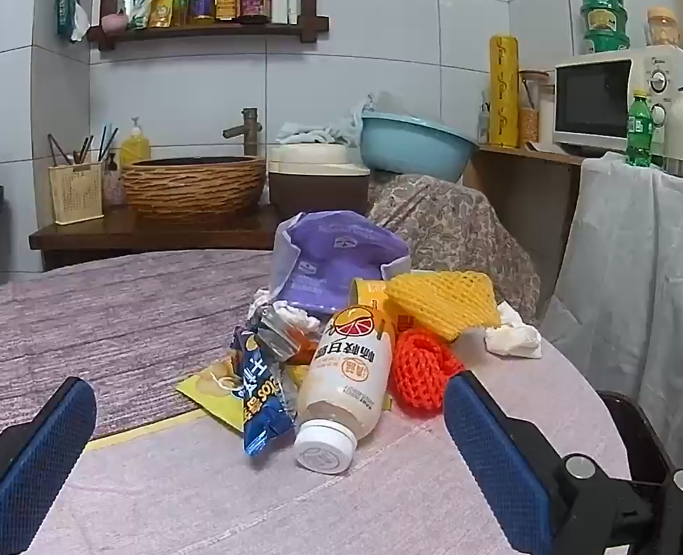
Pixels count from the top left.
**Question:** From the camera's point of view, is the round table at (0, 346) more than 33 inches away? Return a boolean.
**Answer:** False

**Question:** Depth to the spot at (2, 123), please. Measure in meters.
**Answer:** 0.784 meters, roughly.

